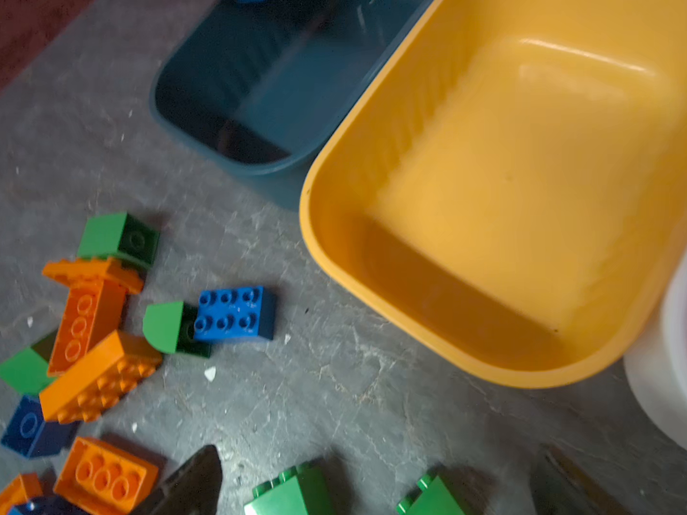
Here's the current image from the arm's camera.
### Which side of the blue brick @ <236, 311> do I nudge, right or left, so it ends up farther from the middle of the image?
Right

### From the camera's viewpoint, should the orange brick @ <107, 480> be moved right or left to close the sideways gap to the blue brick @ <236, 311>?
Right

### Which way does the orange brick @ <107, 480> travel if it's shoved inward, toward the photo's middle, right or left?
Right

### If someone blew on the yellow tub @ <516, 173> from the side facing the middle of the photo, which way would it drift in the image, left or right?
Right

### Which side should I shove the yellow tub @ <516, 173> from, left or right, so it slides out of the frame across the closer side edge?
Left

